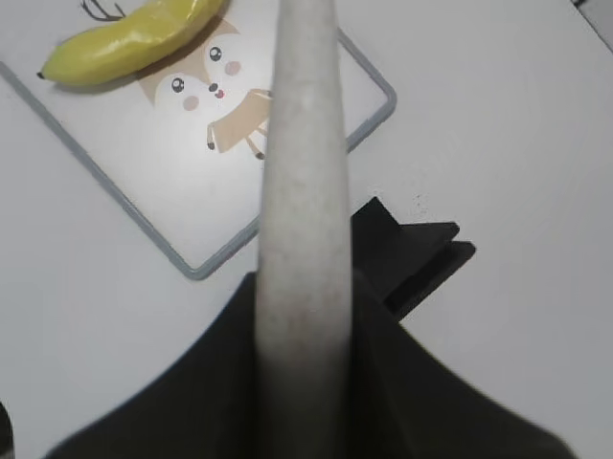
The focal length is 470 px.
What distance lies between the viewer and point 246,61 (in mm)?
373

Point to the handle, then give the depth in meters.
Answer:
(302, 209), 0.087 meters

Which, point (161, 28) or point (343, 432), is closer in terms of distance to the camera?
point (343, 432)

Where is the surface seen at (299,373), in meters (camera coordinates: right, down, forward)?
(-0.002, 0.029, 0.083)

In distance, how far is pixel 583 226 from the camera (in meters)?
0.397

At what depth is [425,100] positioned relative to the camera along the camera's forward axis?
389mm

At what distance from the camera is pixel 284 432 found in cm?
8.3

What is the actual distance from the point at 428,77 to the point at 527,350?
0.239 meters

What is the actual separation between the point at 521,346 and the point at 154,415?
0.388 metres

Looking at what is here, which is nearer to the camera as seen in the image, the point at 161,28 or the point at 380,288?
the point at 380,288

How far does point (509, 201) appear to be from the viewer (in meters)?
0.392

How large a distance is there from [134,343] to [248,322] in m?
0.307

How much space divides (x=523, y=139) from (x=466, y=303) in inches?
5.71

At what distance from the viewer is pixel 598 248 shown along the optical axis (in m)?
0.397

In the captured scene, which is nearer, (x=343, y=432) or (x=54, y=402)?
(x=343, y=432)

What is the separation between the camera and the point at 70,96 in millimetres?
361

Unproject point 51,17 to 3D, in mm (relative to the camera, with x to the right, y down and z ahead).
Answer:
(-197, -149, 363)

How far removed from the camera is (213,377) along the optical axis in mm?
74
